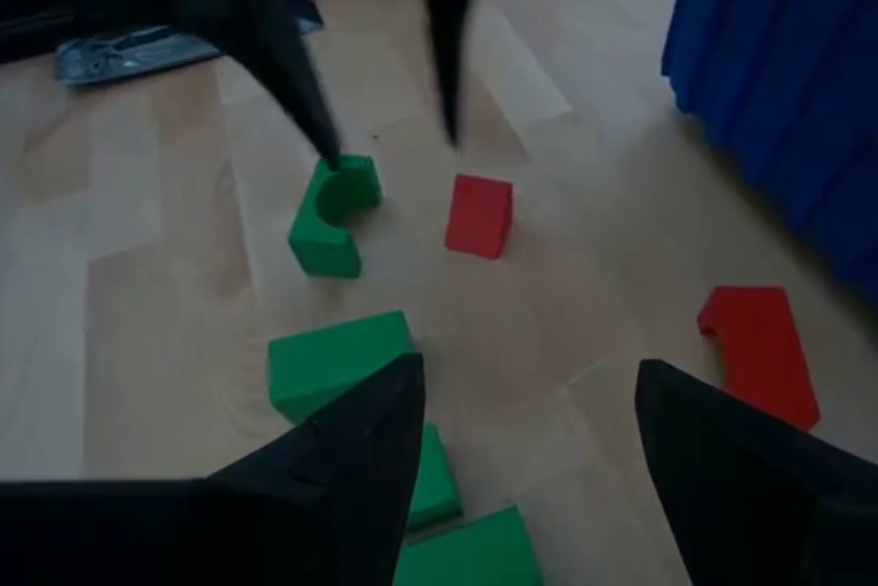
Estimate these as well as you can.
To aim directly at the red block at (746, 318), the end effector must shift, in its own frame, down.
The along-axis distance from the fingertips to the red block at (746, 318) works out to 116mm.
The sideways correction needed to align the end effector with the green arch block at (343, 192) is 85mm left.
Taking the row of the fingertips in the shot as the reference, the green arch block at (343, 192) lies above it.
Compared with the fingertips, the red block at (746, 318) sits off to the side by 104mm right.
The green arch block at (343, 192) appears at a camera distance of 298mm.
